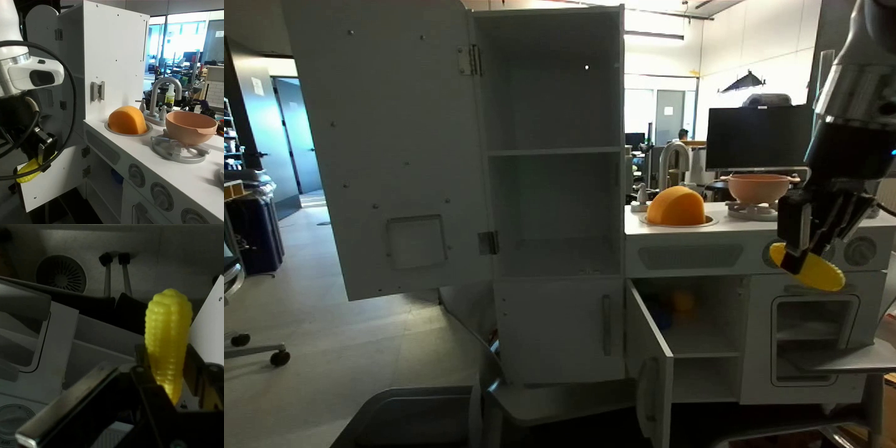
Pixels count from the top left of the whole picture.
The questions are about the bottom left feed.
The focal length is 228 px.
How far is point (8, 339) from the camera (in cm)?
42.0
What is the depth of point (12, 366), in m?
0.342
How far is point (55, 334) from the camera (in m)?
0.466
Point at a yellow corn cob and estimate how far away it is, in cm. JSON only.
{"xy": [170, 323], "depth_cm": 14.2}
